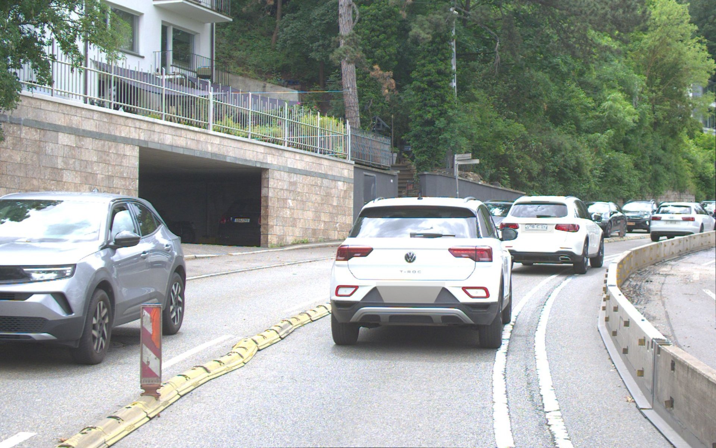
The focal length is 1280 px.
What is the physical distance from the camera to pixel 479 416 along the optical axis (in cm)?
930

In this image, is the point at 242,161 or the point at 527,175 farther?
the point at 527,175

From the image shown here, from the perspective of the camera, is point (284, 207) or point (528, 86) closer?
point (284, 207)

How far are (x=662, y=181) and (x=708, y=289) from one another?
185 ft

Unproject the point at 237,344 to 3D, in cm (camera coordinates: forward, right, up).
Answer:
(1325, -123, -129)

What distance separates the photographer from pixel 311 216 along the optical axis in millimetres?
36737

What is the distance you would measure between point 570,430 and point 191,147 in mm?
23010

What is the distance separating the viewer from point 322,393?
1021cm

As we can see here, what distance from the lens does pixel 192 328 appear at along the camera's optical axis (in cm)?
1448

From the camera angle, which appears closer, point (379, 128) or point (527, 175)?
point (379, 128)

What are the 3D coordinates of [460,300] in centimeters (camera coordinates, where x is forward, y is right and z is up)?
(1213, 99, -76)

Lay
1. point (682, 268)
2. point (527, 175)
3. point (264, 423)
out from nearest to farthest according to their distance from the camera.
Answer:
point (264, 423) → point (682, 268) → point (527, 175)

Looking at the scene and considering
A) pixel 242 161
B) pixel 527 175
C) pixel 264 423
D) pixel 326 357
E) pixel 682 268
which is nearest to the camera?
pixel 264 423

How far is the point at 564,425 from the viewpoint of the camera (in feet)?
29.5

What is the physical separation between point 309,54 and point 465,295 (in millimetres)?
46578

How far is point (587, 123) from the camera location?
2548 inches

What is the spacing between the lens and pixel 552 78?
65.6 m

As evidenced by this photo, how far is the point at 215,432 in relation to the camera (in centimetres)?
843

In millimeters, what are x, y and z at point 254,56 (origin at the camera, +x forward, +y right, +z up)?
(57638, -4541, 7296)

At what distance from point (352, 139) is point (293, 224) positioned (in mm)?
5204

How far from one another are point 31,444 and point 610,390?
15.9ft

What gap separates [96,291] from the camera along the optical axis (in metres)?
11.4

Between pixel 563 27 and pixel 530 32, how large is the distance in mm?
1334
